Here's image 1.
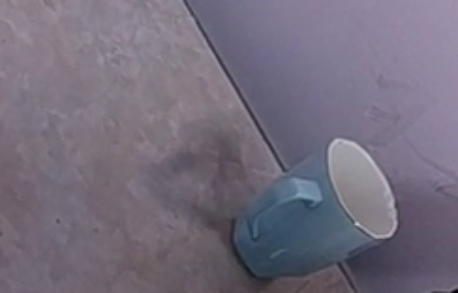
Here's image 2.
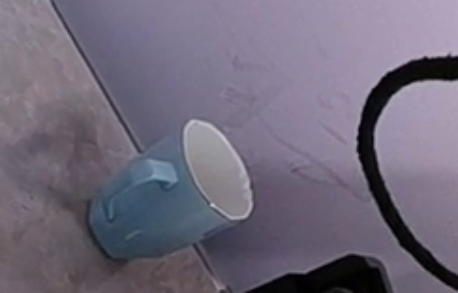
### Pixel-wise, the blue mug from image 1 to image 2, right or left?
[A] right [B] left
[B]

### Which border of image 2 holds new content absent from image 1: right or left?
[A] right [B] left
[A]

